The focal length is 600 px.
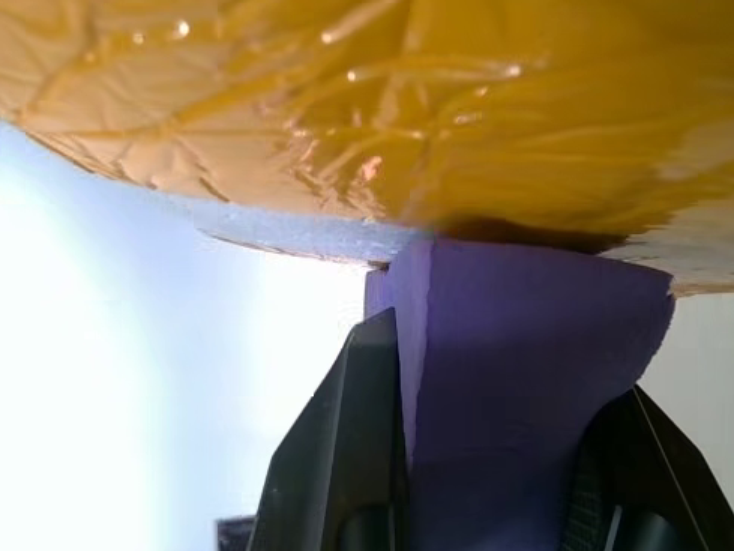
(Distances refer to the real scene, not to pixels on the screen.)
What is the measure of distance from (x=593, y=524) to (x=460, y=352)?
2.4cm

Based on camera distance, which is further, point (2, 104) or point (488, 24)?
point (2, 104)

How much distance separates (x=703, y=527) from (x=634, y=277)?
2.6cm

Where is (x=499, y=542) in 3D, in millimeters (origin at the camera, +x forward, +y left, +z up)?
(70, -16, -32)

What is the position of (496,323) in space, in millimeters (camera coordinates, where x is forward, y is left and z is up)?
(60, -13, -5)

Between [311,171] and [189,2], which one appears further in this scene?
[311,171]

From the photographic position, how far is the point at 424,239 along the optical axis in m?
0.07

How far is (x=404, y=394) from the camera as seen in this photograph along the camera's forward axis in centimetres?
6.6

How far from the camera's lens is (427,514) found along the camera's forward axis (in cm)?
6.7

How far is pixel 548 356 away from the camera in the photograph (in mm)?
62

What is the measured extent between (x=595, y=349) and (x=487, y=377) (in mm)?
12

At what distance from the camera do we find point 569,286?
0.195 feet

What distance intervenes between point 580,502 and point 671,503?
0.034 feet

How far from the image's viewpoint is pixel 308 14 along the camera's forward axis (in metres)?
0.04

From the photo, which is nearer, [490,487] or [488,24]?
[488,24]

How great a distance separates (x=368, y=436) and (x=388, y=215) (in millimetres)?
22

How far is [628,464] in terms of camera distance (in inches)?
2.43

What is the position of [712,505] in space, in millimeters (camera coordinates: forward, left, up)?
(59, -36, -24)

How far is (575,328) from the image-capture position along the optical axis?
6.1 cm

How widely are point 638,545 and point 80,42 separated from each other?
0.222ft

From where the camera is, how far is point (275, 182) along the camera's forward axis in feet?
0.20
